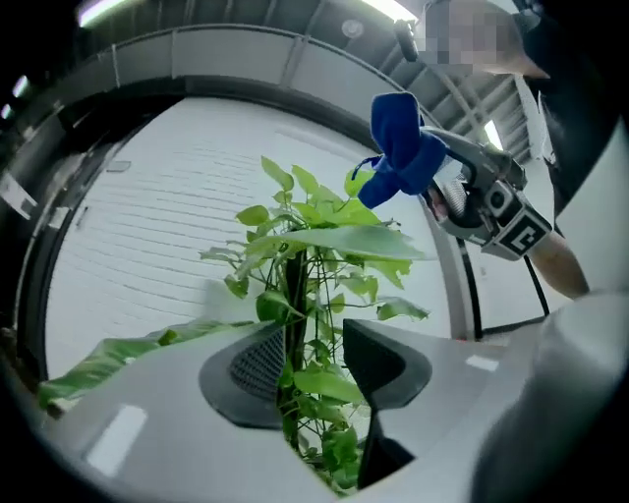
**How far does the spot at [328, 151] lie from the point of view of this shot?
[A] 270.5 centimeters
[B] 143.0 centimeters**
[B] 143.0 centimeters

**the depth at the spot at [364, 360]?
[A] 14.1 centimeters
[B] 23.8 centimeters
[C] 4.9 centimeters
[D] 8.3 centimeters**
[D] 8.3 centimeters

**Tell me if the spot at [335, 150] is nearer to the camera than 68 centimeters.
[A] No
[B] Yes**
[A] No

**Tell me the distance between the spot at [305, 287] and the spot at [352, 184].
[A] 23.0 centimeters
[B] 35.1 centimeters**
[B] 35.1 centimeters

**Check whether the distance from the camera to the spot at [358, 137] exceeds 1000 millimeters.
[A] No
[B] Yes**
[B] Yes

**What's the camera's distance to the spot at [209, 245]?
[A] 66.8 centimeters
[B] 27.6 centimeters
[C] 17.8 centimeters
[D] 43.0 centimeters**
[A] 66.8 centimeters

